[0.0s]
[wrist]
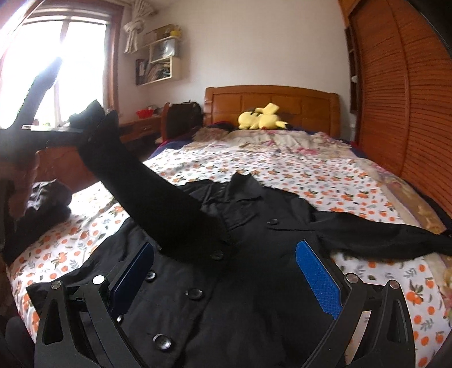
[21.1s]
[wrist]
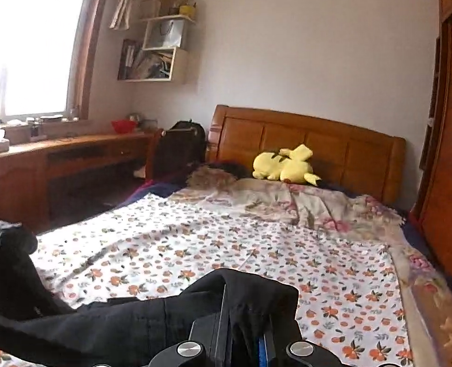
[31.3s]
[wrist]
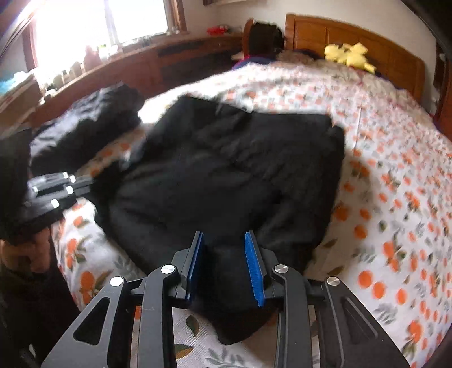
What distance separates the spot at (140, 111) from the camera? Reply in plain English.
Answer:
About 19.3 inches.
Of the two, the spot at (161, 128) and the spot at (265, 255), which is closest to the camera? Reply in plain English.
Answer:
That would be the spot at (265, 255).
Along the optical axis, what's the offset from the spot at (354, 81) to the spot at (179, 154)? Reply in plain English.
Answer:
Something like -22.6 inches.
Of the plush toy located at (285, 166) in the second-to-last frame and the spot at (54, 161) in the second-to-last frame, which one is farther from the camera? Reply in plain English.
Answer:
Farther: the plush toy located at (285, 166) in the second-to-last frame
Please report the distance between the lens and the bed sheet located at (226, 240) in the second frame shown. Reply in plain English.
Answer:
The camera is 42.0 inches from the bed sheet located at (226, 240) in the second frame shown.
